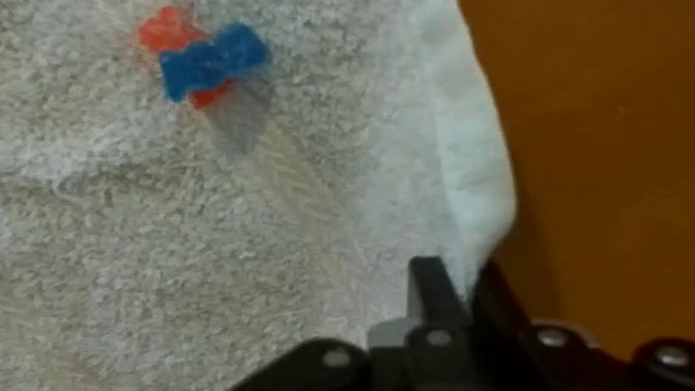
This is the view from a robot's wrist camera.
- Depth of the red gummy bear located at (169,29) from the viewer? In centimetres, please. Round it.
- 19 centimetres
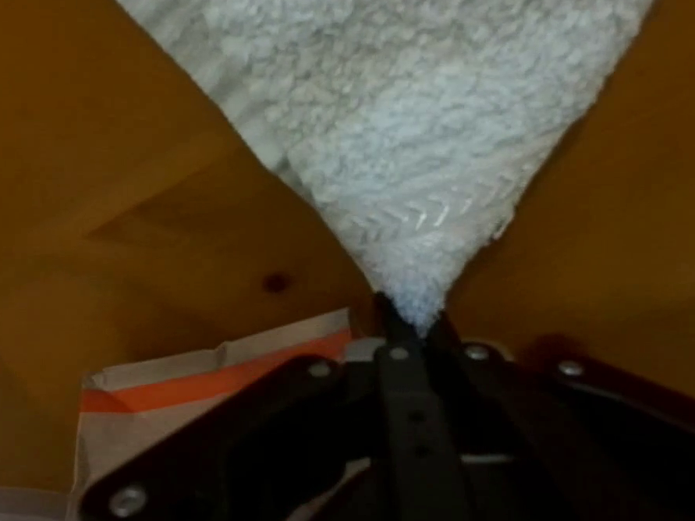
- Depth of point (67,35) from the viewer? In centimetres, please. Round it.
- 13 centimetres
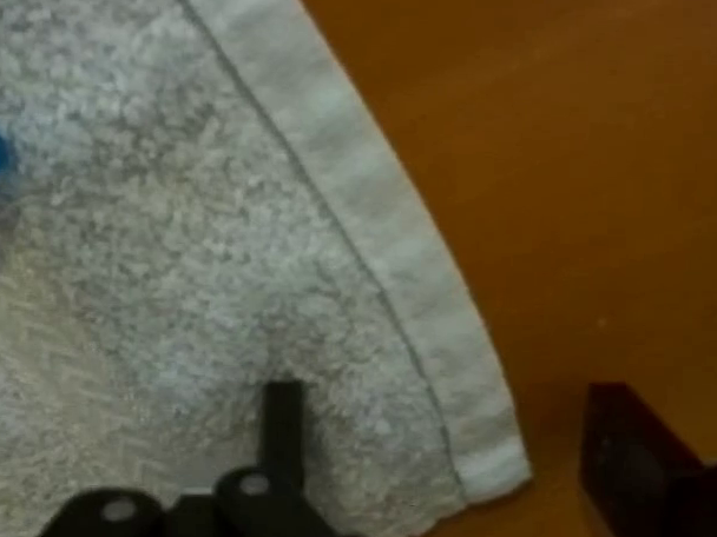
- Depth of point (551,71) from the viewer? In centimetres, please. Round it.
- 15 centimetres
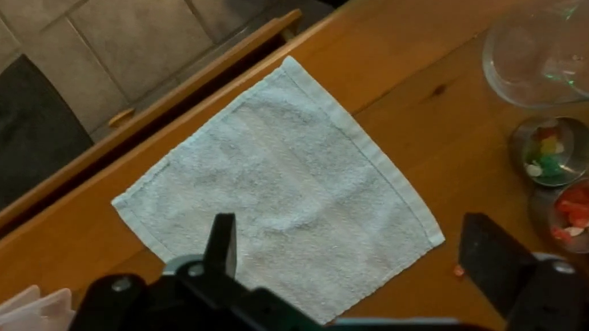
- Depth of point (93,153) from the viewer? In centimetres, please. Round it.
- 51 centimetres
